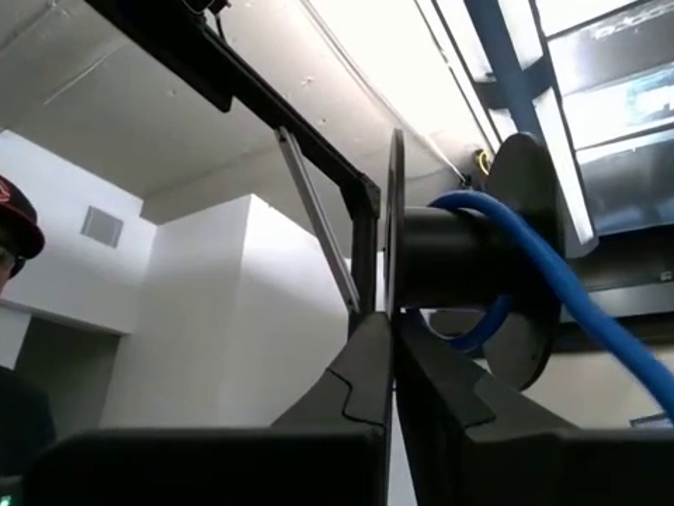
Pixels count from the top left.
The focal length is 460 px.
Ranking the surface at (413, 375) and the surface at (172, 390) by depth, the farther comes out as the surface at (172, 390).
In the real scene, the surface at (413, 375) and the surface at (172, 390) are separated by 3.15 m, point to point.
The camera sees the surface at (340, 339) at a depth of 3.57 m.
